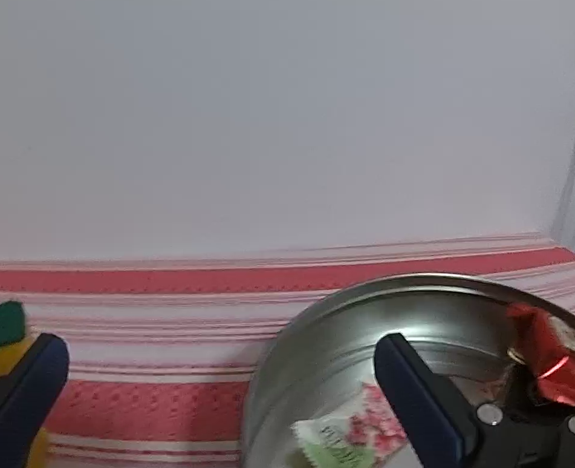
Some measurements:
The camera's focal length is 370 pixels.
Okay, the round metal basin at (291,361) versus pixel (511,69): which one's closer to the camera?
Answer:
round metal basin at (291,361)
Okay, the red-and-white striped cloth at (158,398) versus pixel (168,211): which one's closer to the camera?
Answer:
red-and-white striped cloth at (158,398)
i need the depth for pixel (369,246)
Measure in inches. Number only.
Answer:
19.1
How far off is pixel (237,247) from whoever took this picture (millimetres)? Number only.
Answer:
435
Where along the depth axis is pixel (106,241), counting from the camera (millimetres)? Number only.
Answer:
387
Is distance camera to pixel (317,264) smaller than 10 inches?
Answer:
No.
